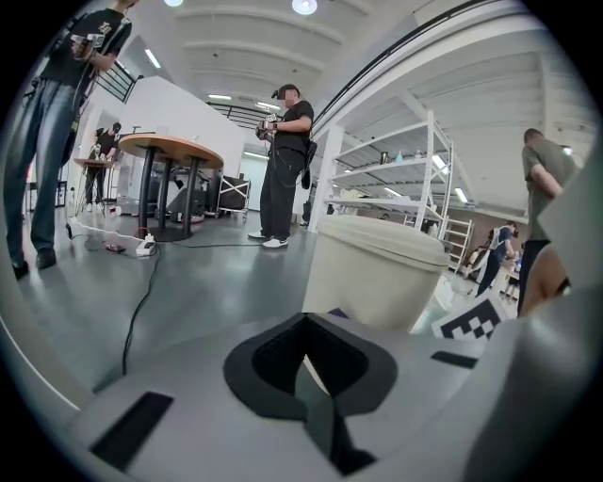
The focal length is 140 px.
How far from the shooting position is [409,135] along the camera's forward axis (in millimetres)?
1128

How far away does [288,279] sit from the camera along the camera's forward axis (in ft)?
2.761

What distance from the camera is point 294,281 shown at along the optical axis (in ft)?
2.742

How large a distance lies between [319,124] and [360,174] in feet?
7.315

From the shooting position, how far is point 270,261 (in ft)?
3.443

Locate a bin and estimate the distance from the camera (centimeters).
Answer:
(373,274), 19.7 centimeters

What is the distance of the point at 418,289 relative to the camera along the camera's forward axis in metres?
0.159

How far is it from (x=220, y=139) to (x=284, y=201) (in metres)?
2.828

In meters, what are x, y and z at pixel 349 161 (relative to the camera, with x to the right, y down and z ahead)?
(0.881, -1.537, 2.415)

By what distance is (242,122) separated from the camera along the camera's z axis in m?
3.808

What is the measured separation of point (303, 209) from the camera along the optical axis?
18.125ft

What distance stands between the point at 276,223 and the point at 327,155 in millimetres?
2107

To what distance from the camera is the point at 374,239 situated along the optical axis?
0.636 feet

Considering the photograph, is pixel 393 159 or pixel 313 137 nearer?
pixel 393 159

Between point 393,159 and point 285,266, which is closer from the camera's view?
point 285,266

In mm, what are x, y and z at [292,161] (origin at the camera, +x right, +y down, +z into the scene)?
(-100, -803, 1296)

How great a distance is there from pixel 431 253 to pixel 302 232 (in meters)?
2.545

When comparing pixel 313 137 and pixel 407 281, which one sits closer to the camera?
pixel 407 281
